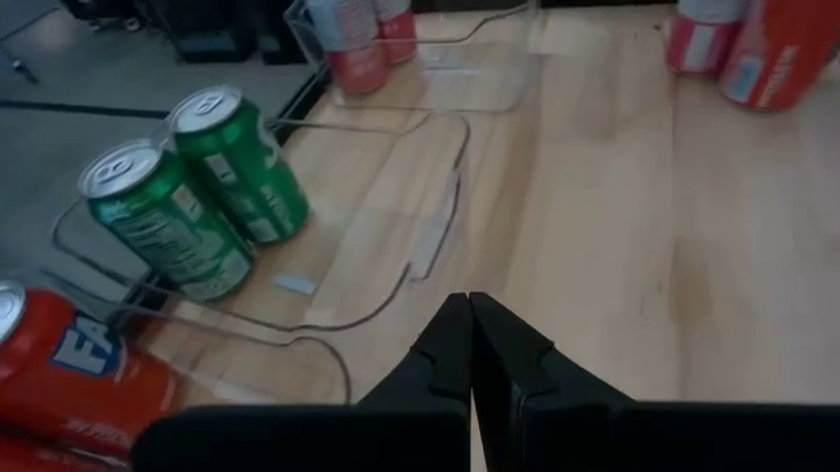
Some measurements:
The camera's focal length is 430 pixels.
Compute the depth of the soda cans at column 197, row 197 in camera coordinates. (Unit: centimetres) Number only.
28.7
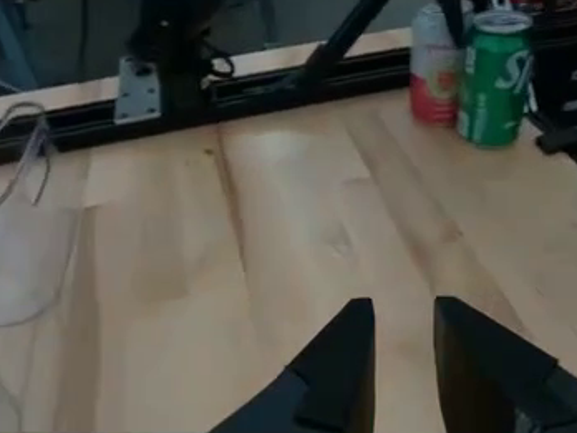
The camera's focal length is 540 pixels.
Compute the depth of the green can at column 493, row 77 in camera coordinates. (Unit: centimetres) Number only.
50.4
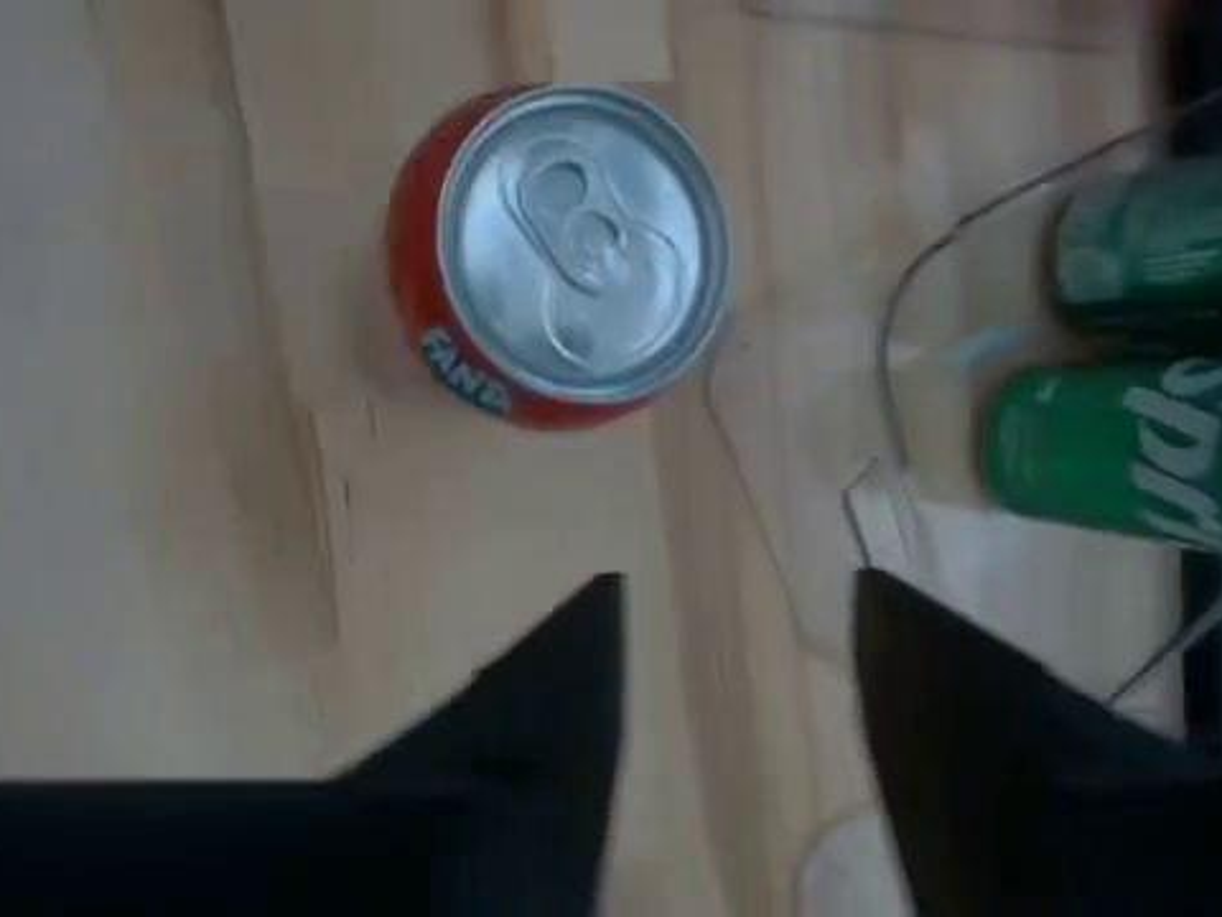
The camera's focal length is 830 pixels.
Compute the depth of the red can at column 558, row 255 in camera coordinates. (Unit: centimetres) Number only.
14.0
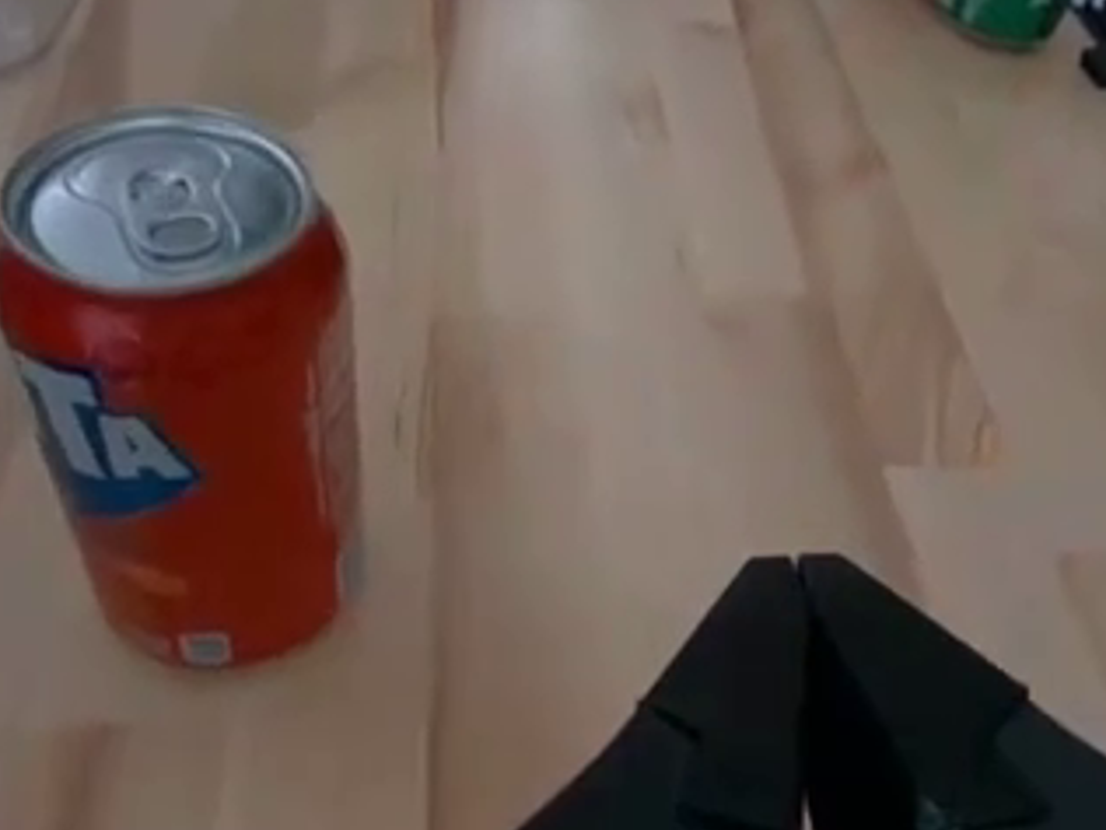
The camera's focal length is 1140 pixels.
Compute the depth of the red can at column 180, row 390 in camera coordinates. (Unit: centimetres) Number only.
20.8
